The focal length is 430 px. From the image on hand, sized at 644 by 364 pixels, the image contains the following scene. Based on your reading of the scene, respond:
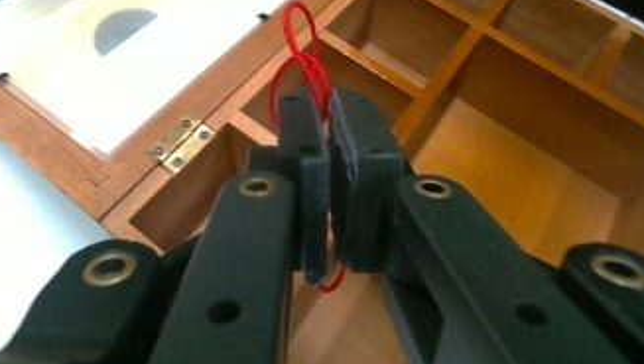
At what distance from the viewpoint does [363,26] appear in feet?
0.82

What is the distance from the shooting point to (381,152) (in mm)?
86

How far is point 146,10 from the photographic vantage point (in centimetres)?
27.0

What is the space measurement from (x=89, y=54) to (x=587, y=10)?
296 mm

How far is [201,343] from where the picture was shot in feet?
0.16

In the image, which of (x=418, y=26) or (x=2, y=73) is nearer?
(x=2, y=73)

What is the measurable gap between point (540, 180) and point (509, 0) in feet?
0.34

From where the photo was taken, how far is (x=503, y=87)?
243 mm

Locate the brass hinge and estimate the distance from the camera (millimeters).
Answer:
(184, 142), 168 millimeters

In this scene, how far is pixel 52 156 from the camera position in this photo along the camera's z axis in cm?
16.1

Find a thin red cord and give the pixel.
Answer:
[298, 38]

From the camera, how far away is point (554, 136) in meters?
0.25

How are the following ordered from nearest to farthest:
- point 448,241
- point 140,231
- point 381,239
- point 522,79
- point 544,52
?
1. point 448,241
2. point 381,239
3. point 140,231
4. point 522,79
5. point 544,52

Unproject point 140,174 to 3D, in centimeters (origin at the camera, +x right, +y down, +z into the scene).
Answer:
(-6.9, -0.3, 15.9)

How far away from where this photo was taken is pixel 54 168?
0.16 metres

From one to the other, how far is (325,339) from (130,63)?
0.603 feet

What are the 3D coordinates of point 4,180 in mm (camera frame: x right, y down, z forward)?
(-156, -1, 198)

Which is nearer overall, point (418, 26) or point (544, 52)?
point (418, 26)
